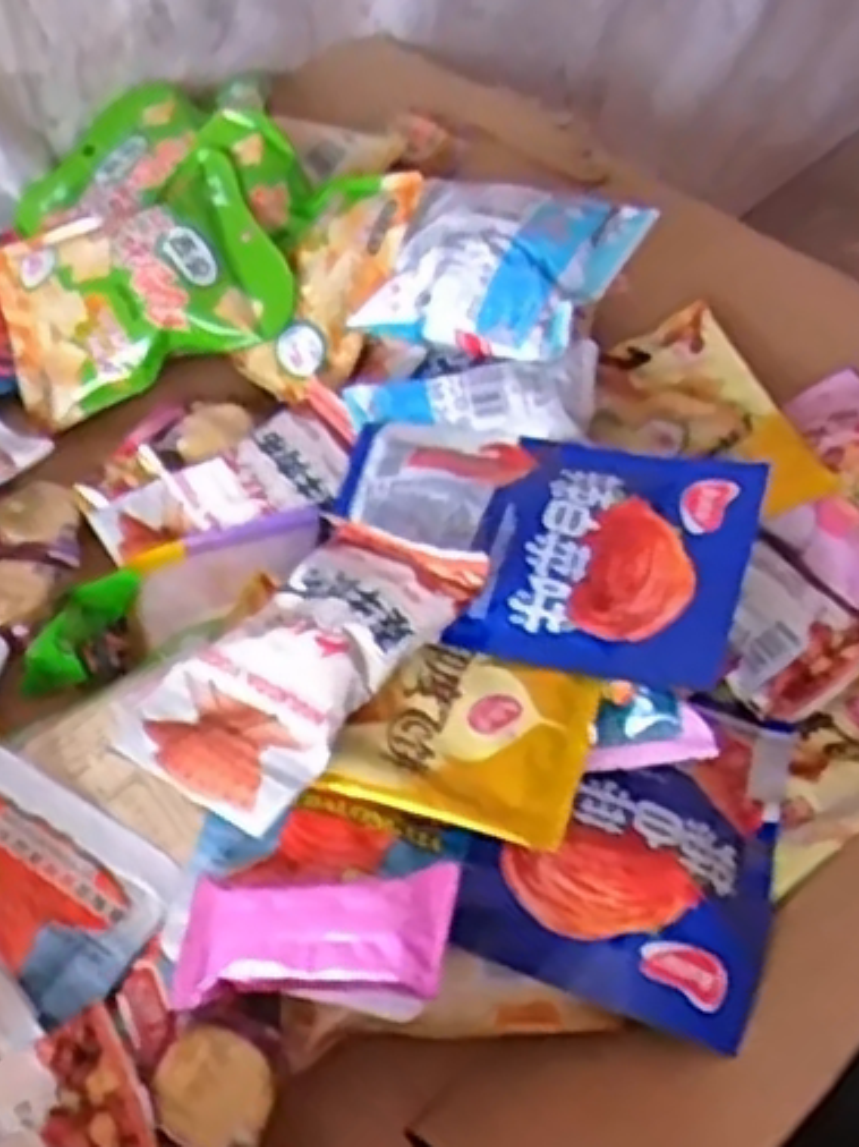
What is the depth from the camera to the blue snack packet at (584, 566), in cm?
53.5
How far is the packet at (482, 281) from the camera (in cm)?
64.9
